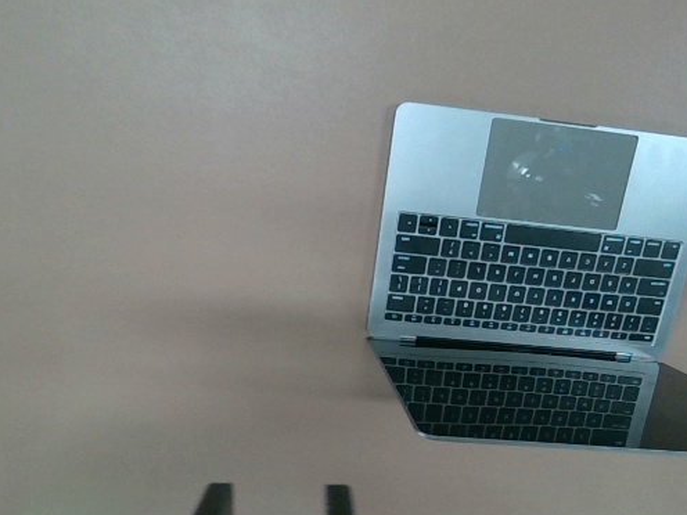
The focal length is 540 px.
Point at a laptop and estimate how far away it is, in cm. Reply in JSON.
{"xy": [536, 237], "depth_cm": 48.9}
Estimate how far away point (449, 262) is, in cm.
49.0
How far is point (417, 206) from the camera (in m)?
0.47
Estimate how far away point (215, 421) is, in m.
0.53
